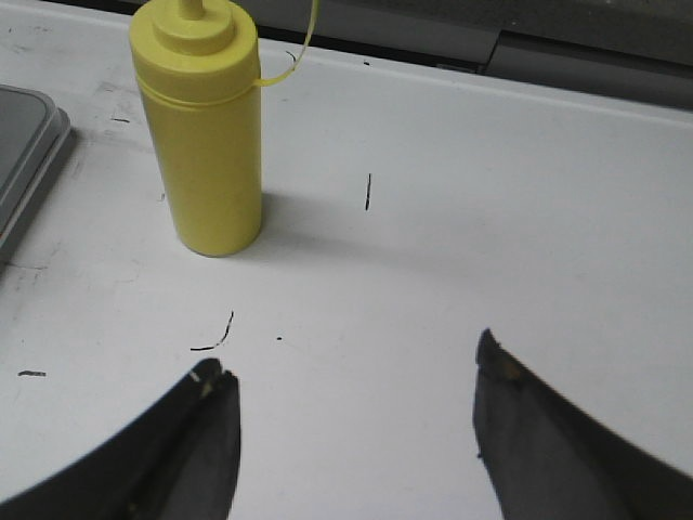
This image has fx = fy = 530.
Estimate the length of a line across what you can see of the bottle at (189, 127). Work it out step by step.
Actual size ≈ 5.8 cm
Edge pixels: (150, 129), (260, 126)
Size in the image = √((260 - 150)² + (129 - 126)²) = 110 px
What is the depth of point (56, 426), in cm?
30.9
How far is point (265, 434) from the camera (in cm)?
32.2
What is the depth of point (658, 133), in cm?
51.5
